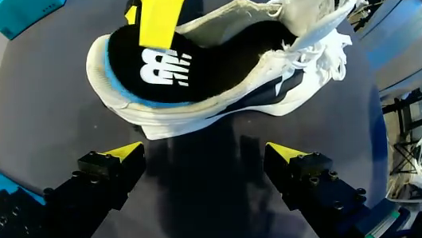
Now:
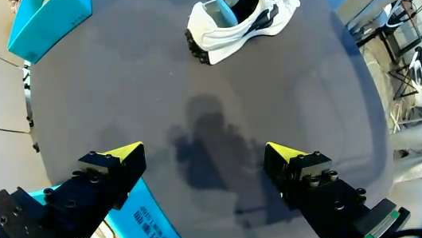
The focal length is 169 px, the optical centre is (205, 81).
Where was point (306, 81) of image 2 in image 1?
hidden
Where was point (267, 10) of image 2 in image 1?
[279, 79]
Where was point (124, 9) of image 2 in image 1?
[89, 9]
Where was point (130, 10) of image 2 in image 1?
[93, 13]
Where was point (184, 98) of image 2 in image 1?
hidden
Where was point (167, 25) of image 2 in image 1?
hidden
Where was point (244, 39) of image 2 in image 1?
[216, 117]
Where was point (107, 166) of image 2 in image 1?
on the gripper
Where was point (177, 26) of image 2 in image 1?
hidden
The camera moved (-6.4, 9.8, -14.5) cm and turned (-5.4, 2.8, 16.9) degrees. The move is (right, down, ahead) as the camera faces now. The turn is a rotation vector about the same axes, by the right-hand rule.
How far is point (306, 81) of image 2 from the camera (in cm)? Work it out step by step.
Same point in image 1: hidden, so can't triangulate
Estimated depth ≈ 31.4 cm
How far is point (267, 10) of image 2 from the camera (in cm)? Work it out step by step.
Same point in image 1: (279, 79)
Lens distortion: too large to triangulate
Estimated depth ≈ 27.0 cm
